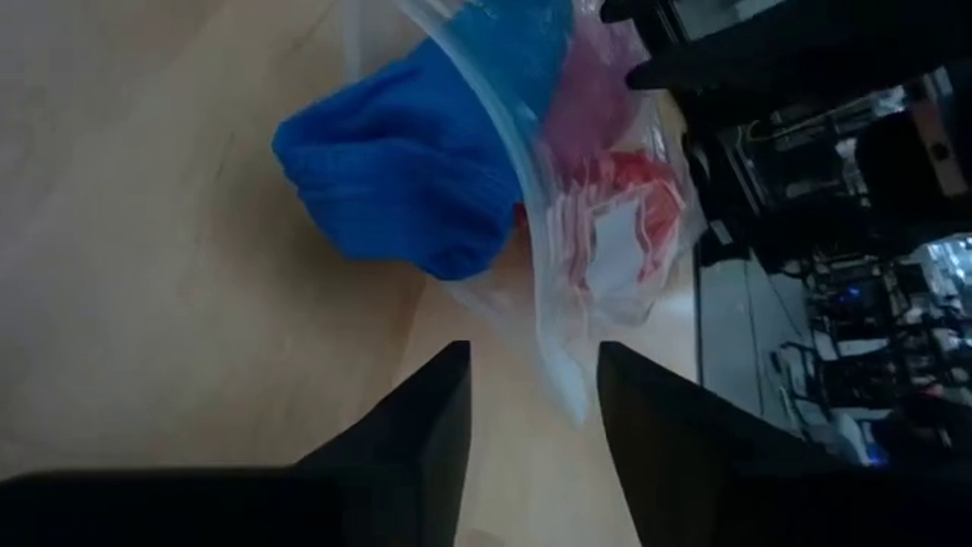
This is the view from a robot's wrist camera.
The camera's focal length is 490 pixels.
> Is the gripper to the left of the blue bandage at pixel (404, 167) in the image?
No
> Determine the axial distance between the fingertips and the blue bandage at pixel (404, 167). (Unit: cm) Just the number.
1.6
